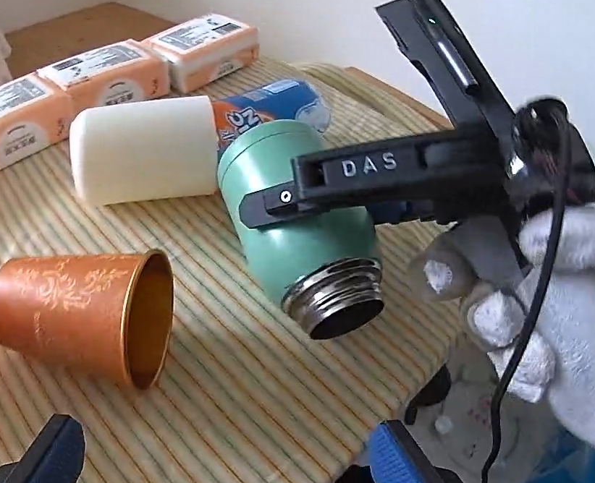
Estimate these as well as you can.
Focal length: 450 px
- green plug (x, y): Not found.
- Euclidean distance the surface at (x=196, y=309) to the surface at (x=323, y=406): 100 mm.
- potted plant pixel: Potted plant not visible.
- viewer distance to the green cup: 221 mm.
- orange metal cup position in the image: (x=89, y=309)
